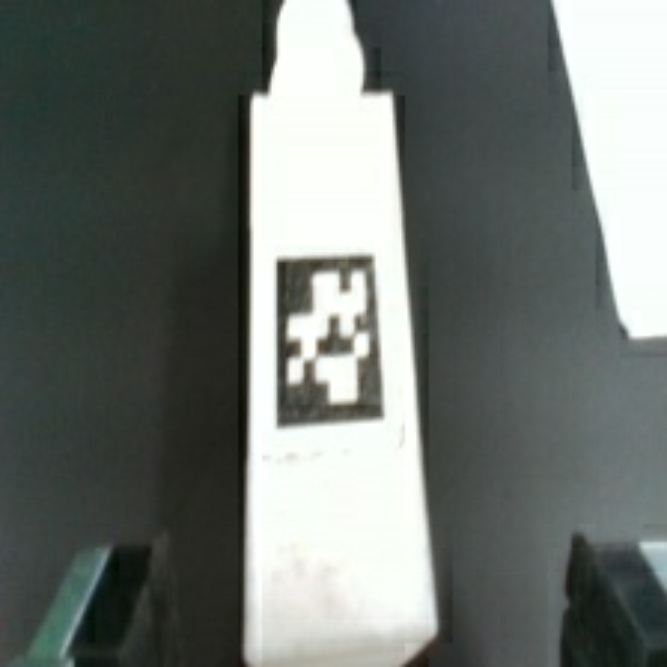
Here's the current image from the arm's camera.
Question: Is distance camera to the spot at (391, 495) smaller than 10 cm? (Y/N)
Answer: Y

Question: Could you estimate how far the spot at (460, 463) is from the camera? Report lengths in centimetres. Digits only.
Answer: 11.4

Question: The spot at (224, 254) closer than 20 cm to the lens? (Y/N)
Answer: Y

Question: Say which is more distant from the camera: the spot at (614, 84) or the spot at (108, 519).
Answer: spot at (614, 84)

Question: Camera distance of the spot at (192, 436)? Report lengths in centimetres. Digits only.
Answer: 11.1

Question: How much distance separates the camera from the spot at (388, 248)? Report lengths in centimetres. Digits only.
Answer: 9.3

